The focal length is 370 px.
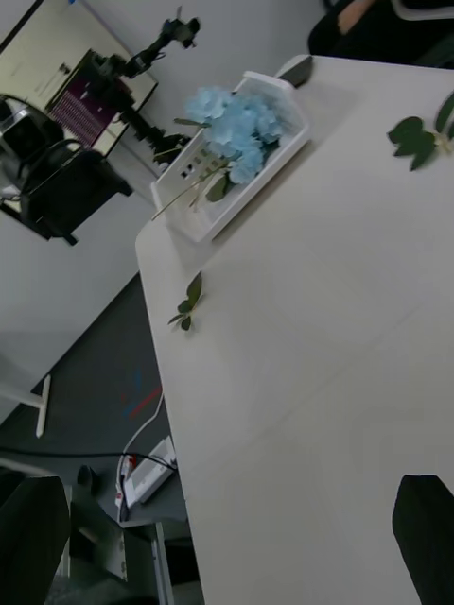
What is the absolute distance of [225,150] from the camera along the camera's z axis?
31.60 inches

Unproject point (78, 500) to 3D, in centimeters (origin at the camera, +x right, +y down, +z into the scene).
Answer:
(-24.0, 33.1, 61.9)

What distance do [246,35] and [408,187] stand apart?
2.271 meters

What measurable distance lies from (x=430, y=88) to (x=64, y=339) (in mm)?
3166

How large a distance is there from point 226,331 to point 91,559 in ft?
1.586

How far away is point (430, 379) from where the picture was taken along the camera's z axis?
0.387 meters

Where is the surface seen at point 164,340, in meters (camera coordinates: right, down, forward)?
(-0.124, 0.079, 0.795)

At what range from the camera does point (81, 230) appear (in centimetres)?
268.2

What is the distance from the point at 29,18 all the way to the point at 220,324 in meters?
1.999

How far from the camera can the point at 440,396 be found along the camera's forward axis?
373mm

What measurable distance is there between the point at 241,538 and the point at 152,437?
1.559 meters

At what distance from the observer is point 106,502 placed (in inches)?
75.80

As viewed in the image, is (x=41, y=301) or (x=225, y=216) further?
(x=41, y=301)

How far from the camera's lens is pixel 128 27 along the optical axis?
81.33 inches

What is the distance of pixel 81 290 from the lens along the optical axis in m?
2.970

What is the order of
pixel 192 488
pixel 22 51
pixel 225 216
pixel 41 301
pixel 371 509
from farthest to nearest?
pixel 41 301
pixel 22 51
pixel 225 216
pixel 192 488
pixel 371 509

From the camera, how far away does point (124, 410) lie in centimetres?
222.6

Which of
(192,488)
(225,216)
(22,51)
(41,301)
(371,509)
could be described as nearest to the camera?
(371,509)

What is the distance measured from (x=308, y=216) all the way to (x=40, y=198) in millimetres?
430

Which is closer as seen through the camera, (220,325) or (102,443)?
(220,325)

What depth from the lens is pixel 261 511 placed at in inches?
17.70

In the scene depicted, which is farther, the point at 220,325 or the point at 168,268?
the point at 168,268

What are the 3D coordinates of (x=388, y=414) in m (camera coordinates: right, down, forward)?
(0.180, 0.120, 0.400)
